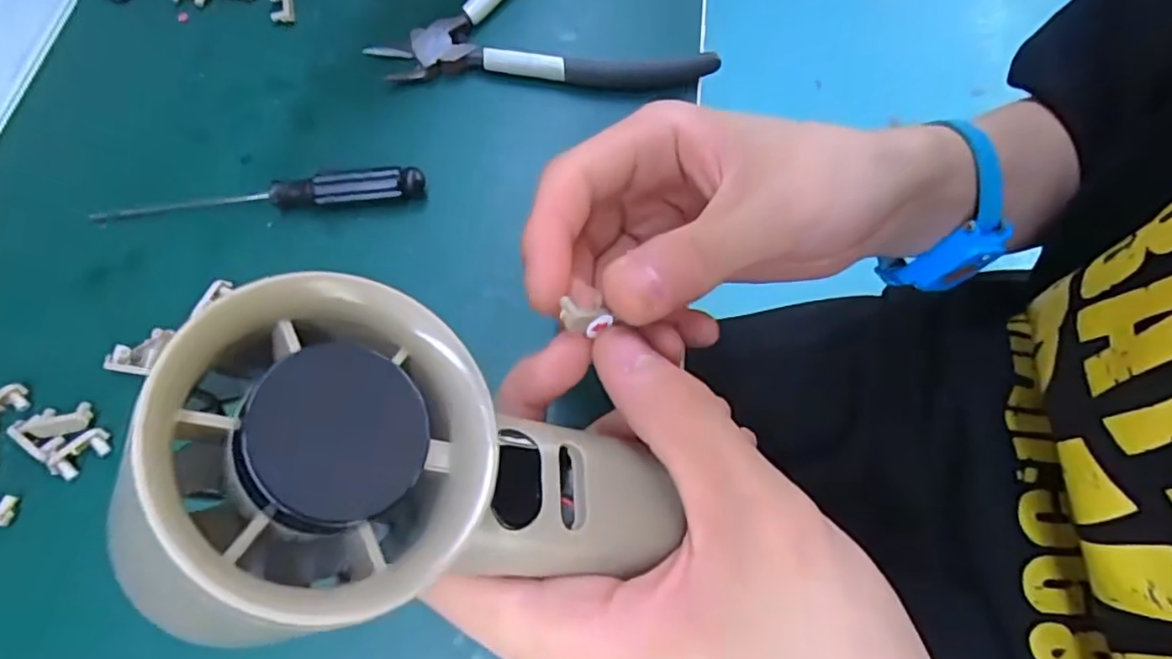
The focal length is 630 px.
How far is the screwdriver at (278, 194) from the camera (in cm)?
25.6
